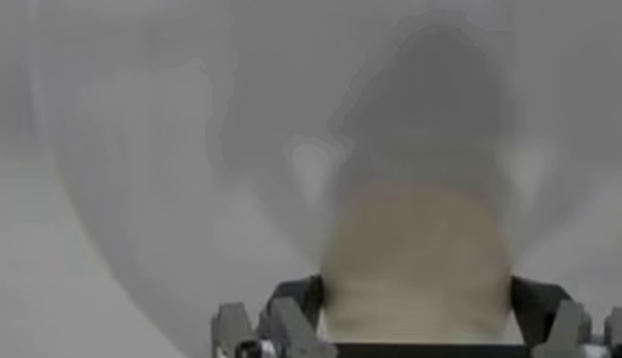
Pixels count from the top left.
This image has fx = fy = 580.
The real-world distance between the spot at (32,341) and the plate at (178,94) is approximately 4.9 in.
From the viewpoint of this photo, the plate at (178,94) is 9.5 in away.
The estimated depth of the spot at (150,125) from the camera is 9.6 in.
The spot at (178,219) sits 9.8 in from the camera.
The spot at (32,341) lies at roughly 10.5 in from the camera.
